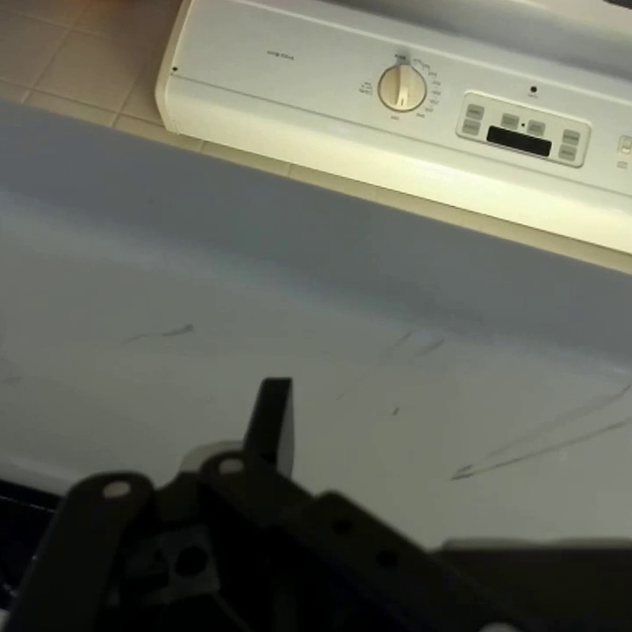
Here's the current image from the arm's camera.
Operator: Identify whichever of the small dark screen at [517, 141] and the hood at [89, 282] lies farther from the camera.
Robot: The small dark screen
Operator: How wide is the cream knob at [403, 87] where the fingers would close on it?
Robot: 5.7 centimetres
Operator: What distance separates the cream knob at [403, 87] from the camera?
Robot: 72.5 centimetres
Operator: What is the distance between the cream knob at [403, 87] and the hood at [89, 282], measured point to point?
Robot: 59.8 centimetres
